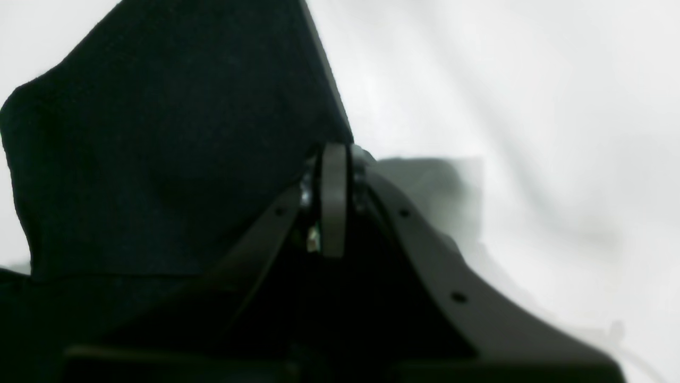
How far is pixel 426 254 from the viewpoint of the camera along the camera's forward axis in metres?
0.069

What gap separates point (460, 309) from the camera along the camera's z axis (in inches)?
2.17

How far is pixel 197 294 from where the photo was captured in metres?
0.059

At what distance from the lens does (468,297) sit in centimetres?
5.8

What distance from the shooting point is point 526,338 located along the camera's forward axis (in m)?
0.050

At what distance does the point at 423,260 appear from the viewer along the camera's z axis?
0.220 feet

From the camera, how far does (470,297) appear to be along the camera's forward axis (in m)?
0.058

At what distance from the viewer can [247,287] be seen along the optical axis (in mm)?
61
